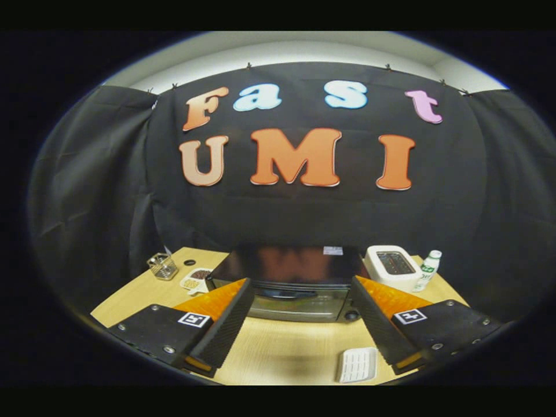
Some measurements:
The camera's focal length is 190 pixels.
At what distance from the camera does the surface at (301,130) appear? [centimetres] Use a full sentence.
The surface at (301,130) appears at a camera distance of 75.7 cm.
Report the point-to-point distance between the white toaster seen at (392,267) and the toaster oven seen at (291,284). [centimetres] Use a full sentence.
The distance separating the white toaster seen at (392,267) and the toaster oven seen at (291,284) is roughly 28.8 cm.
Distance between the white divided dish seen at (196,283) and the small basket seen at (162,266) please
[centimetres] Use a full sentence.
Taking depth into account, the white divided dish seen at (196,283) and the small basket seen at (162,266) are 16.9 cm apart.
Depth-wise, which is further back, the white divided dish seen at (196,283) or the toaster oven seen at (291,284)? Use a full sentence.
Between the white divided dish seen at (196,283) and the toaster oven seen at (291,284), the greater distance from the camera belongs to the white divided dish.
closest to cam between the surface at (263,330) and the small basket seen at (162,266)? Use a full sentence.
Between the surface at (263,330) and the small basket seen at (162,266), the lens is nearest to the surface at (263,330).
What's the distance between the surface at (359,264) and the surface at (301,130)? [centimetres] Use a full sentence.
The distance of the surface at (359,264) from the surface at (301,130) is about 65.7 cm.
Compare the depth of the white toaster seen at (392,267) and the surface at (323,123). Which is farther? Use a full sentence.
Between the white toaster seen at (392,267) and the surface at (323,123), the greater distance from the camera belongs to the surface at (323,123).
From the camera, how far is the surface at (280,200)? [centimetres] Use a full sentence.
The photo places the surface at (280,200) at a depth of 86.0 cm.
